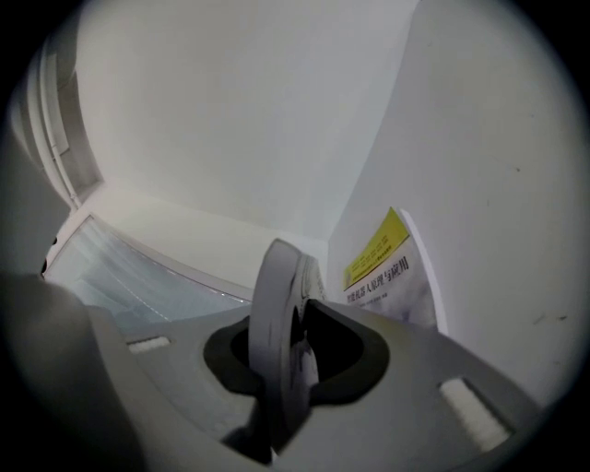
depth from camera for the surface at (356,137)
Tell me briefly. 11.1 inches from the camera.
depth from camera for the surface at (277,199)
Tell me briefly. 17.6 inches from the camera.
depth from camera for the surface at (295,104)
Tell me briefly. 9.8 inches from the camera.
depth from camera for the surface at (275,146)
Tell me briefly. 12.8 inches from the camera.
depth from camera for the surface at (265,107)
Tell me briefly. 10.2 inches from the camera.
